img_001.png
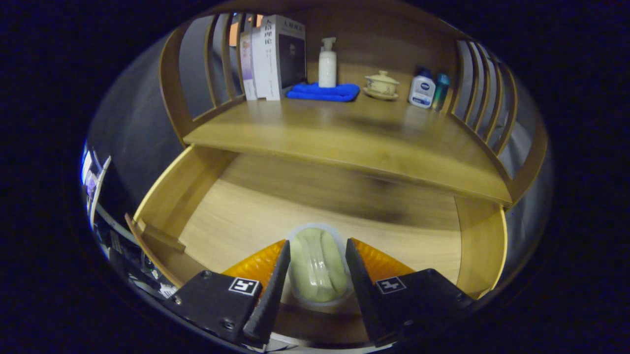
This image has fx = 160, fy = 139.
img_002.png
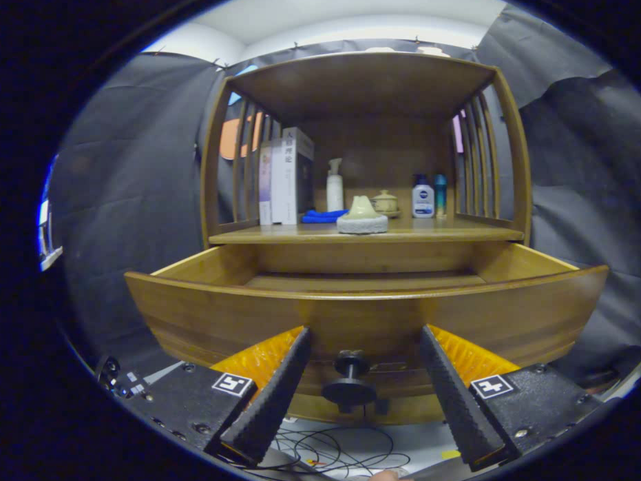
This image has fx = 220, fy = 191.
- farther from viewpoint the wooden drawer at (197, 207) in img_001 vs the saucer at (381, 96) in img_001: The saucer.
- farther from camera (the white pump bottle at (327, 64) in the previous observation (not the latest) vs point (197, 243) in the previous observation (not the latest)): The white pump bottle at (327, 64) in the previous observation (not the latest).
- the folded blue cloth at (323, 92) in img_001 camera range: 27.0 cm.
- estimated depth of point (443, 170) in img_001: 12.8 cm.
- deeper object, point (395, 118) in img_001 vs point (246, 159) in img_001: Point (246, 159) in img_001.
